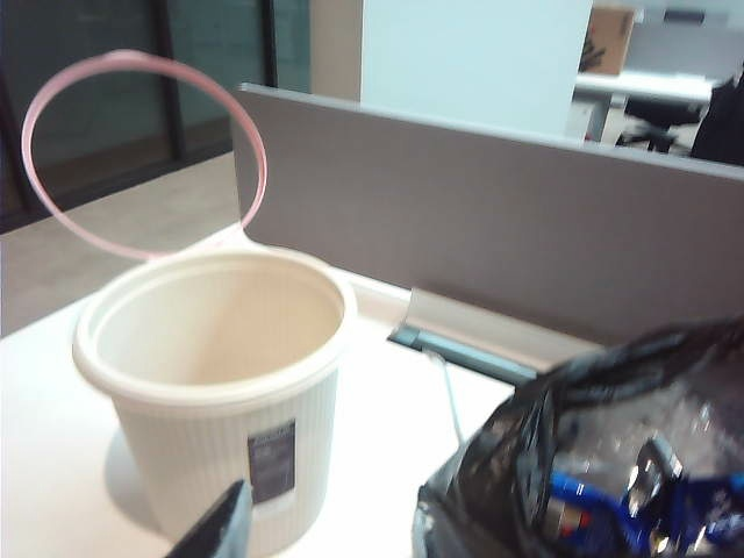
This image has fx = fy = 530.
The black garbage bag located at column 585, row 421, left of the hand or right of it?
Right
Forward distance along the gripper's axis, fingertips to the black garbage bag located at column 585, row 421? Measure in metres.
0.253 m
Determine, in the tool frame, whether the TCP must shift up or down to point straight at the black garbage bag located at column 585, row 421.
Down
